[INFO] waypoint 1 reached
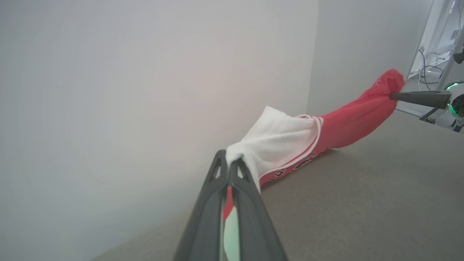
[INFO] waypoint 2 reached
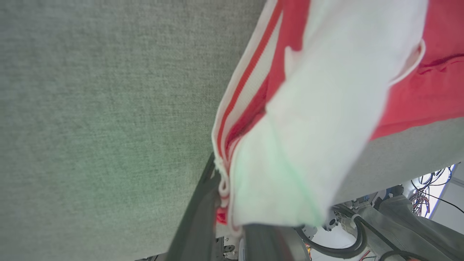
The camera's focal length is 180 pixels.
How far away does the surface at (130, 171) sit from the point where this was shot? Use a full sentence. Measured from the camera, the surface at (130, 171) is 0.093m away.
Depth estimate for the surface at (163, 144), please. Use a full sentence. The depth at the surface at (163, 144) is 0.093m.
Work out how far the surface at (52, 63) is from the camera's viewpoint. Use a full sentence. The distance from the camera to the surface at (52, 63) comes out to 0.065m.
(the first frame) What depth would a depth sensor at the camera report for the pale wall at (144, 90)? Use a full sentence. The pale wall at (144, 90) is at a depth of 0.350m.
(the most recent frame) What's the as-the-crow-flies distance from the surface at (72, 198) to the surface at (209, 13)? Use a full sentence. Going straight from the surface at (72, 198) to the surface at (209, 13) covers 0.117m.
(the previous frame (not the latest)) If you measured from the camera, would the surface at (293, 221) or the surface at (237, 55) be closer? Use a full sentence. In the comparison between the surface at (293, 221) and the surface at (237, 55), the closer to the camera is the surface at (293, 221).
